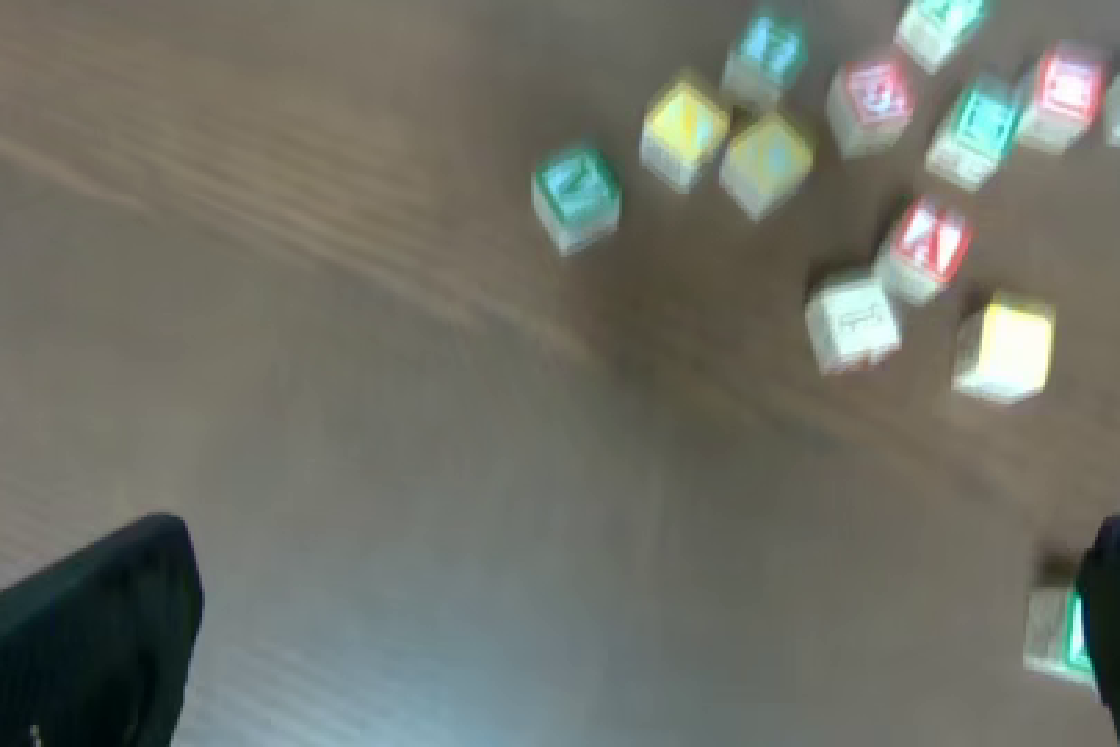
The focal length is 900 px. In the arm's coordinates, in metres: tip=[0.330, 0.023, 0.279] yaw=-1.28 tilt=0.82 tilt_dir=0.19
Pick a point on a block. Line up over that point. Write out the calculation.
Block: pixel (579, 197)
Spot straight below the gripper: (554, 580)
Error right in the image ≈ 0.005 m
Error up in the image ≈ 0.158 m
Image right, in the arm's axes = (cos(yaw), sin(yaw)) = (cos(-1.28), sin(-1.28)) = (0.287, -0.958)
Image up, in the arm's axes = (-sin(yaw), cos(yaw)) = (0.958, 0.287)
Move = error right × image right + error up × image up = 0.005 × (0.287, -0.958) + 0.158 × (0.958, 0.287) = (0.153, 0.041) m
Goal = tip + move = (0.330, 0.023) + (0.153, 0.041) = (0.483, 0.064) m
Length of the move = √(0.153² + 0.041²) = 0.158 m
Lined up before the move (within 0.02 m)? 0.158 ≥ 0.02, so no
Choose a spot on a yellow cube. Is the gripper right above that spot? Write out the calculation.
Yellow cube: pixel (689, 120)
Spot straight below the gripper: (554, 580)
Error right in the image ≈ 0.055 m
Error up in the image ≈ 0.200 m
Image right, in the arm's axes = (cos(yaw), sin(yaw)) = (cos(-1.28), sin(-1.28)) = (0.287, -0.958)
Image up, in the arm's axes = (-sin(yaw), cos(yaw)) = (0.958, 0.287)
Move = error right × image right + error up × image up = 0.055 × (0.287, -0.958) + 0.200 × (0.958, 0.287) = (0.207, 0.005) m
Goal = tip + move = (0.330, 0.023) + (0.207, 0.005) = (0.537, 0.028) m
Length of the move = √(0.207² + 0.005²) = 0.207 m
Lined up (within 0.02 m)? 0.207 ≥ 0.02, so no
